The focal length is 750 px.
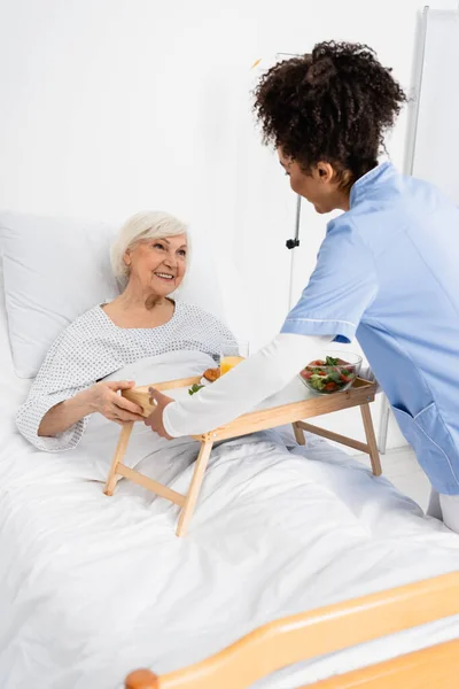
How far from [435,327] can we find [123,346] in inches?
38.4

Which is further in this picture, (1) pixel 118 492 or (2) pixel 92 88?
(2) pixel 92 88

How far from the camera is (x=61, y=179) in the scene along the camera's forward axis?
2520 millimetres

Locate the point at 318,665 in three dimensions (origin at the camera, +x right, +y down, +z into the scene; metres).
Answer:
(0.12, 0.44, 1.02)

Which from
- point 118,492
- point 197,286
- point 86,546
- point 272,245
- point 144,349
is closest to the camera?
point 86,546

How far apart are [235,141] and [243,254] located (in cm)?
43

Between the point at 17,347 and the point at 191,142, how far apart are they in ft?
3.41

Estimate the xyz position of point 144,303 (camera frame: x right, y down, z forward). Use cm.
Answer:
(-25, -12, 221)

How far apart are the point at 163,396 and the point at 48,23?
1480mm

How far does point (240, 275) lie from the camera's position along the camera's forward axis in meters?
2.97

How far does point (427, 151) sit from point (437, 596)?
8.14 feet

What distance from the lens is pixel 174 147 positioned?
2.70 m

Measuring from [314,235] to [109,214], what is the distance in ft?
3.01

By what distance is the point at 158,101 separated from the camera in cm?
263

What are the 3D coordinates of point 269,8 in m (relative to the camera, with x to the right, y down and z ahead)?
(0.15, -1.24, 2.76)

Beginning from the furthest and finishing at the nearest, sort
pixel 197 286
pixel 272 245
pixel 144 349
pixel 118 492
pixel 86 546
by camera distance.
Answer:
pixel 272 245 → pixel 197 286 → pixel 144 349 → pixel 118 492 → pixel 86 546

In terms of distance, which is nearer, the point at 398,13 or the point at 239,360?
the point at 239,360

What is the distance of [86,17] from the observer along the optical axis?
245 centimetres

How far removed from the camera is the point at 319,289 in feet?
4.19

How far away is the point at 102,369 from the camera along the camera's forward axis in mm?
2010

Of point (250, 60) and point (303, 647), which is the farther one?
point (250, 60)

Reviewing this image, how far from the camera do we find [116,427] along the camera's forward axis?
1977mm

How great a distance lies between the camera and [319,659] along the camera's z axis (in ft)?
3.38
